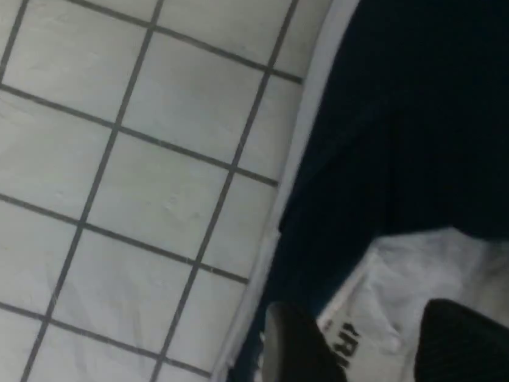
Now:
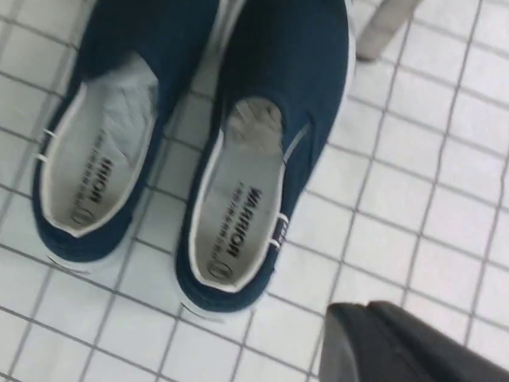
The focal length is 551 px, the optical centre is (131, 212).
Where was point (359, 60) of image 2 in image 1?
out of view
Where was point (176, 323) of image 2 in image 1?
out of view
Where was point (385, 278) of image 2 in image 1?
out of view
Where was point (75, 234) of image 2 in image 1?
out of view
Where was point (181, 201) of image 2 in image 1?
hidden
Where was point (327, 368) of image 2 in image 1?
on the gripper
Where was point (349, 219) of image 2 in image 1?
out of view
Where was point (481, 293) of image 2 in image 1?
out of view
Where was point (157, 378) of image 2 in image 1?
out of view
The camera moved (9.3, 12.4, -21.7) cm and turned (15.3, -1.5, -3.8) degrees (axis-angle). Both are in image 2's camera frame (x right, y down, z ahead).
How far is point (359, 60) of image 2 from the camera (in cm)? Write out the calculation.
Same point in image 1: out of view, so can't triangulate
Estimated depth ≈ 42.0 cm
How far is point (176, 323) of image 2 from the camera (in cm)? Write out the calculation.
Same point in image 1: out of view, so can't triangulate
Estimated depth ≈ 38.8 cm
